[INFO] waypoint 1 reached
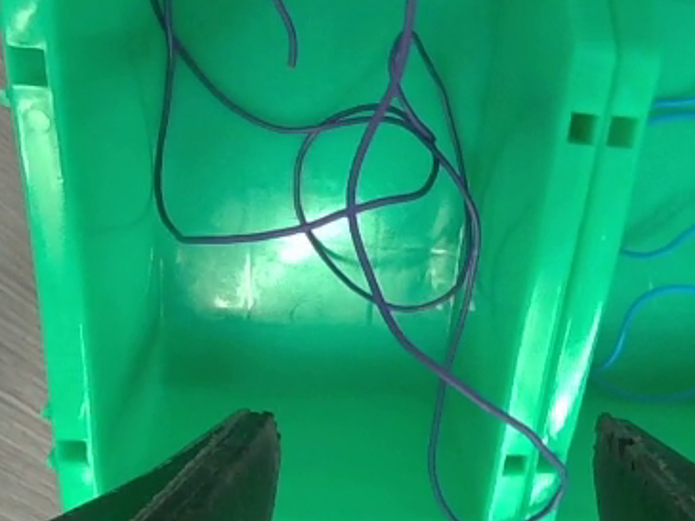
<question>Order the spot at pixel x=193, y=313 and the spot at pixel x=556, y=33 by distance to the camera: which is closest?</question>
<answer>the spot at pixel x=556, y=33</answer>
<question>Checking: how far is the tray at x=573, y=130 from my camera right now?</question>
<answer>approximately 16.3 cm</answer>
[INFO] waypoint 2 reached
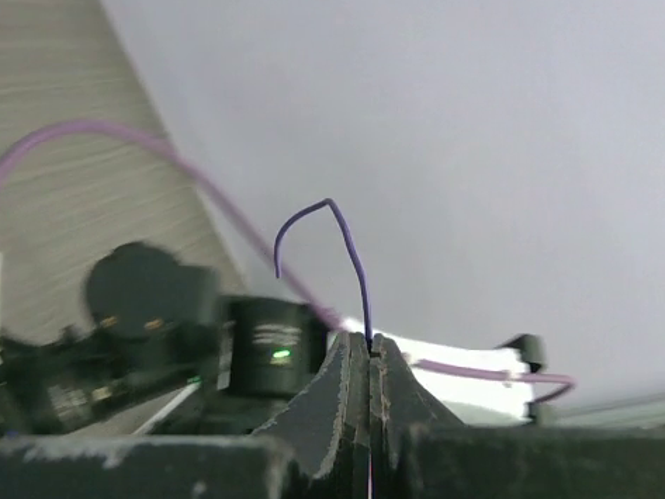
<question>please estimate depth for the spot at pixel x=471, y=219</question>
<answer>approximately 70.0 cm</answer>
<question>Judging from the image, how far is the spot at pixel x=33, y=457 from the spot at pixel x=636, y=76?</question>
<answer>approximately 67.0 cm</answer>
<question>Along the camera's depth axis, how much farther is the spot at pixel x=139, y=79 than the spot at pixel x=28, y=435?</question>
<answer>approximately 47.0 cm</answer>
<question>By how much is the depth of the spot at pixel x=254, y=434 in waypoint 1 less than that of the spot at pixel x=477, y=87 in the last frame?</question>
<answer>51.4 cm</answer>
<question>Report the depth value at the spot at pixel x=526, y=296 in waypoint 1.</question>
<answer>approximately 17.7 cm</answer>
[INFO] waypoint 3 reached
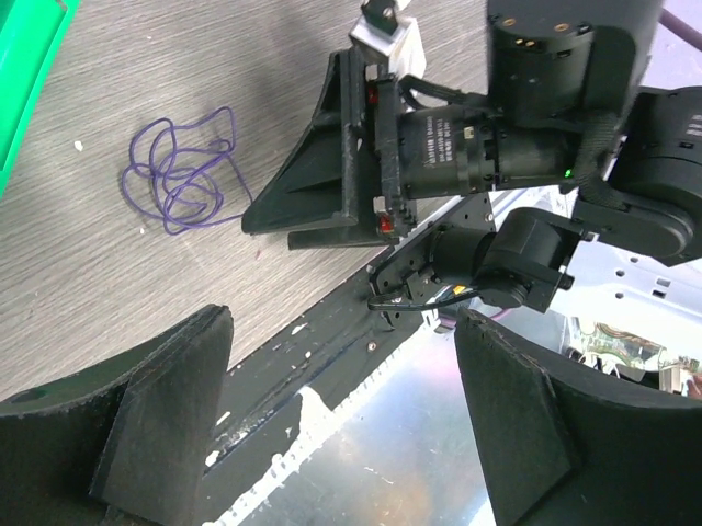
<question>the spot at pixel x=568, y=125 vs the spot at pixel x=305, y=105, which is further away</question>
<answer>the spot at pixel x=305, y=105</answer>
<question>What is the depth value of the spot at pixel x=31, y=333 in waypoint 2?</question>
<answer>approximately 54.8 cm</answer>
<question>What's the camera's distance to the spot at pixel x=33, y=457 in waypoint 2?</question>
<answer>approximately 3.4 cm</answer>
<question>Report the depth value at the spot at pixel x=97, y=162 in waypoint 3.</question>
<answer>approximately 26.3 cm</answer>
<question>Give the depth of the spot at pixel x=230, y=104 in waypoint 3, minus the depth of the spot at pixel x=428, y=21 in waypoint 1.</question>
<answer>8.4 cm</answer>
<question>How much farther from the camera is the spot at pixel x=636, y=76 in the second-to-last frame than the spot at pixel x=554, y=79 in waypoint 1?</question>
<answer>40.8 cm</answer>
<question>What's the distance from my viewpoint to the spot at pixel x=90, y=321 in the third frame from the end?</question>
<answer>approximately 17.8 cm</answer>
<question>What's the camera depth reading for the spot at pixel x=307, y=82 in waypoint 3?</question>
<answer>approximately 34.8 cm</answer>
